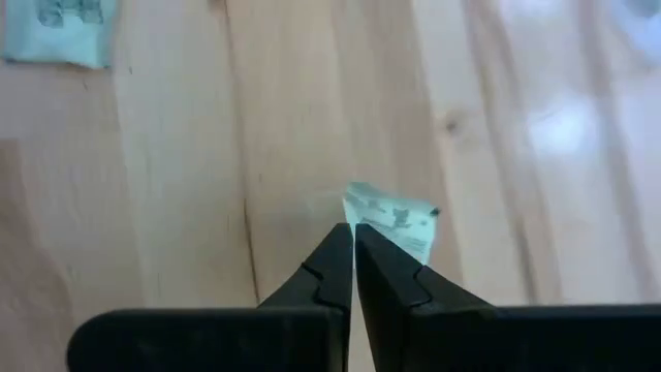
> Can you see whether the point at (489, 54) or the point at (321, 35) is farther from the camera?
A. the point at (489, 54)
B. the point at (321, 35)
A
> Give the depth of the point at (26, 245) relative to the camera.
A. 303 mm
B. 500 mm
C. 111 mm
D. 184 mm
C
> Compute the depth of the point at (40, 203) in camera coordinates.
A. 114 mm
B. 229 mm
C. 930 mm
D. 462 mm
A
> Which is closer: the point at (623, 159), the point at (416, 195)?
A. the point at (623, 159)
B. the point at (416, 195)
B
